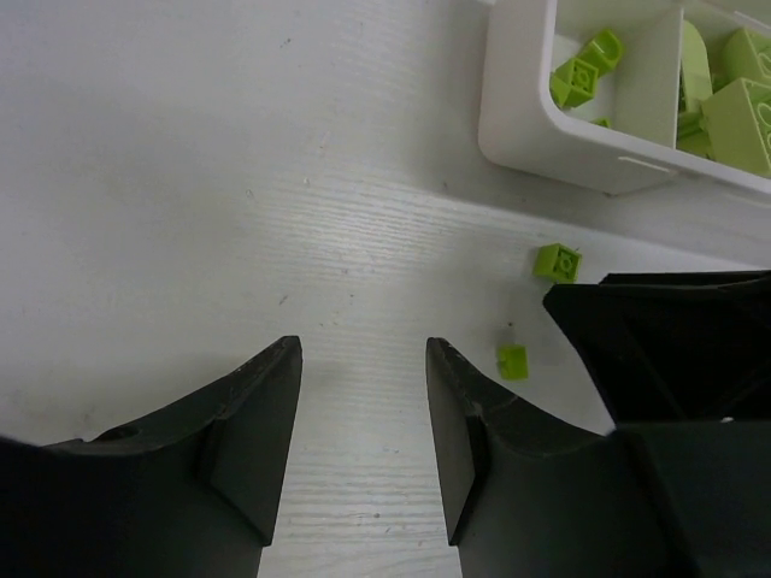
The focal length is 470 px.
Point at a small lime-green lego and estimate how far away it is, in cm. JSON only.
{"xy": [512, 355], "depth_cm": 22.3}
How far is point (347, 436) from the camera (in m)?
0.201
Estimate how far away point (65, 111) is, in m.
0.170
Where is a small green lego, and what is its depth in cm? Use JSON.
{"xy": [737, 114], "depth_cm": 21.1}
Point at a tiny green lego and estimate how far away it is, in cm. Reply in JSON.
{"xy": [558, 264], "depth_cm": 22.8}
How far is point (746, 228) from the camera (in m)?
0.280
